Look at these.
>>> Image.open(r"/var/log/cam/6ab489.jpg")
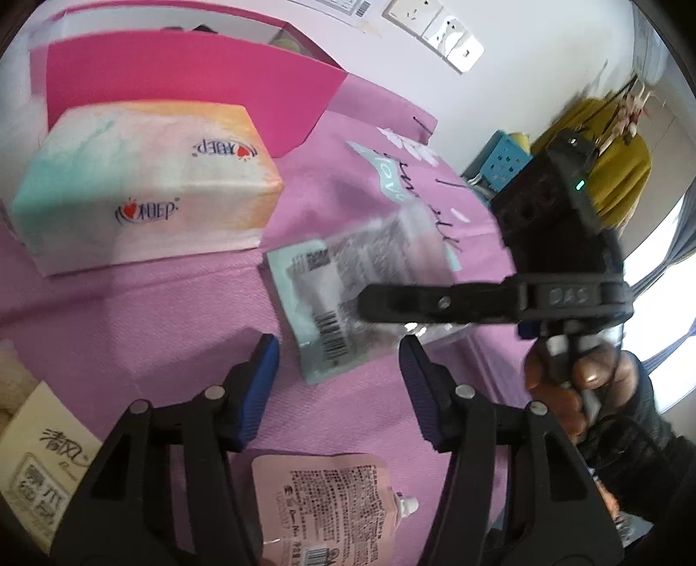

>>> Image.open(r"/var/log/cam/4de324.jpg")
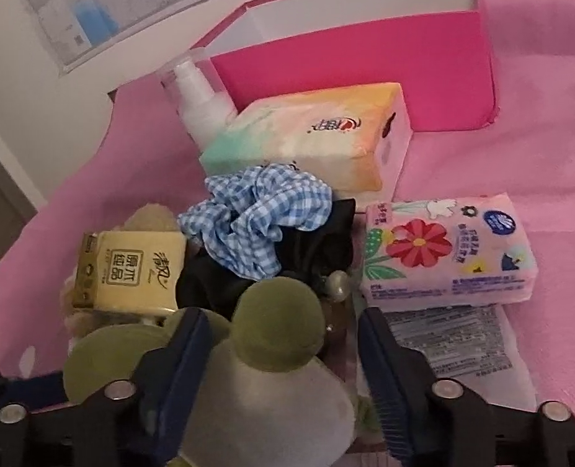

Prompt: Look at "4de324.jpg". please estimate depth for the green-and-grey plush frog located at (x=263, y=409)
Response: Approx. 104 millimetres

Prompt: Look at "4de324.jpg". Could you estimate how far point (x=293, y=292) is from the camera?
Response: Approx. 123 millimetres

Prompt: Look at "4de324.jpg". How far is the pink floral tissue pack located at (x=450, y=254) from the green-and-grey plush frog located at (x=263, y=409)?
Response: Approx. 93 millimetres

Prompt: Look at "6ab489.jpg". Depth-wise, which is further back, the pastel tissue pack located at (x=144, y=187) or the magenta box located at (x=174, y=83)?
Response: The magenta box

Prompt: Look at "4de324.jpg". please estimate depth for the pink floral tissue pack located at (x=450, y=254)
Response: Approx. 144 millimetres

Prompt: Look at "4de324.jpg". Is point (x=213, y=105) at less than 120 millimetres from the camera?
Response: No

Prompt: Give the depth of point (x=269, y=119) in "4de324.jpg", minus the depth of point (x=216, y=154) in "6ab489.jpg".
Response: 152 millimetres

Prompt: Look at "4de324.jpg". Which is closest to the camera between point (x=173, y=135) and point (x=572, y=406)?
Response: Point (x=572, y=406)

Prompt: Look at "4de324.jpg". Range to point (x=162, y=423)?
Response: Approx. 73 millimetres

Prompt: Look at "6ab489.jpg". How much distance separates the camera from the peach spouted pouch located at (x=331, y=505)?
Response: Approx. 80 millimetres

